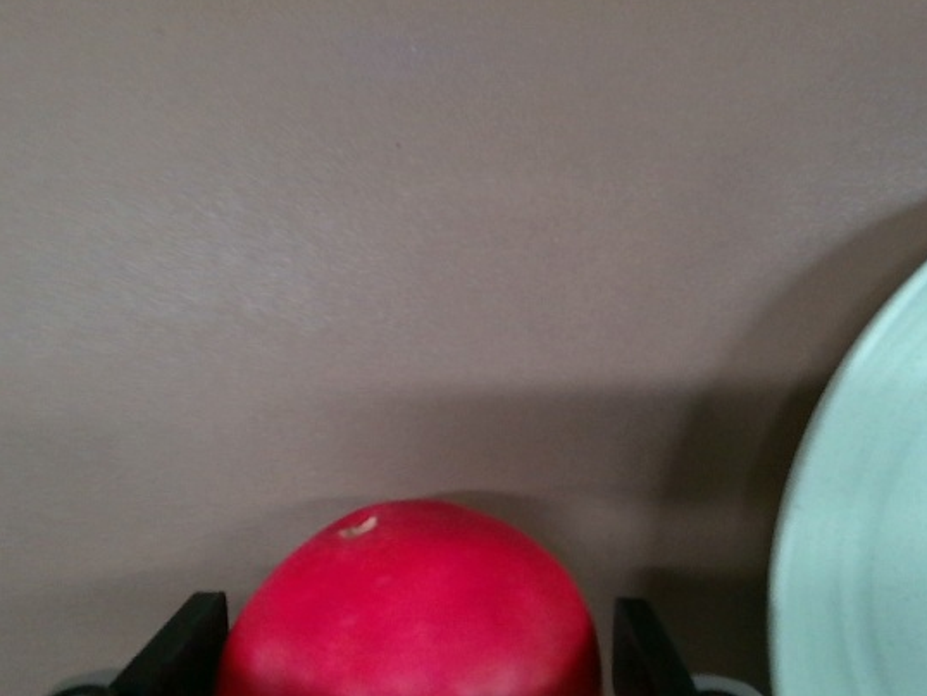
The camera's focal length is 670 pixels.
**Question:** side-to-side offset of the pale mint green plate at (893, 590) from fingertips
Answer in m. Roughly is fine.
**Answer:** right by 0.12

